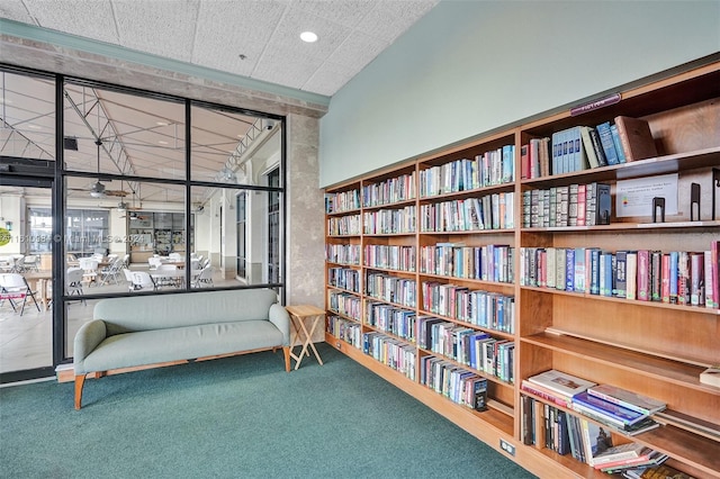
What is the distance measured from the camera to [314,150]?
16.0 ft

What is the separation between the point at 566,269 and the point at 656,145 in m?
0.83

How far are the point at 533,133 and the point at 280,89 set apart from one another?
310cm

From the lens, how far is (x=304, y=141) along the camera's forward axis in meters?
4.80

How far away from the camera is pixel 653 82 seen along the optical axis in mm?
1650

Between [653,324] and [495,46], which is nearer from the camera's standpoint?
[653,324]

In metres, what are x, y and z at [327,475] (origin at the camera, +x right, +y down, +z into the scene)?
(-0.20, 1.51, 2.16)

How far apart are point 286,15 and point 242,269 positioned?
331 cm

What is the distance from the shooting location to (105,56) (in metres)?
3.32

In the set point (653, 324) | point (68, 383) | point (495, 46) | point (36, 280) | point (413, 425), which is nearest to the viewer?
point (653, 324)

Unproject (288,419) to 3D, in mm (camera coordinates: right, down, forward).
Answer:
(-594, 1501, 2812)

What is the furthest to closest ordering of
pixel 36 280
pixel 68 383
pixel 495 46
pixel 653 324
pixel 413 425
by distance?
pixel 36 280, pixel 68 383, pixel 413 425, pixel 495 46, pixel 653 324

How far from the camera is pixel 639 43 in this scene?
5.26 feet

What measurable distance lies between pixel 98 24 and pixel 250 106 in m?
1.69

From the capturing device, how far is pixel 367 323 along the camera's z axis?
402cm

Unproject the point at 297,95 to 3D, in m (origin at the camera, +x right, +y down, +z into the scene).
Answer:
(-0.80, -1.86, 4.35)

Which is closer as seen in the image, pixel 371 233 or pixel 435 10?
pixel 435 10

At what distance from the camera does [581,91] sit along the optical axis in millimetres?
1827

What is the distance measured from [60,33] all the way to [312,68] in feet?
7.66

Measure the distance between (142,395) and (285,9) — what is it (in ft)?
12.3

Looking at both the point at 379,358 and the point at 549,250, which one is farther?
the point at 379,358

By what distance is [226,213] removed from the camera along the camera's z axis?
5016 mm

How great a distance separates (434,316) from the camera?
3107mm
